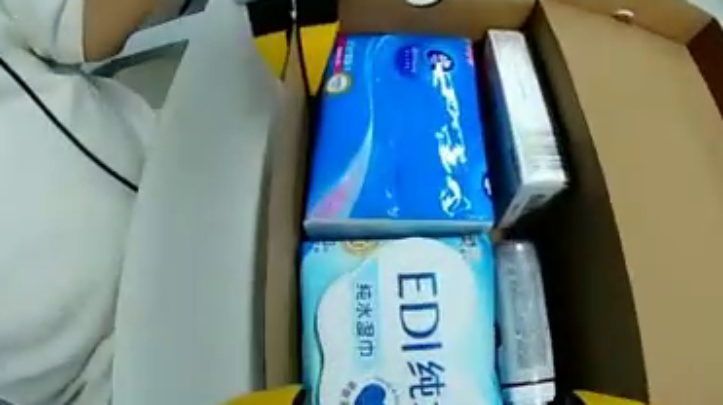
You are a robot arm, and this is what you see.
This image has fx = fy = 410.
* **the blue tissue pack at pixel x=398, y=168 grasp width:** 9 centimeters
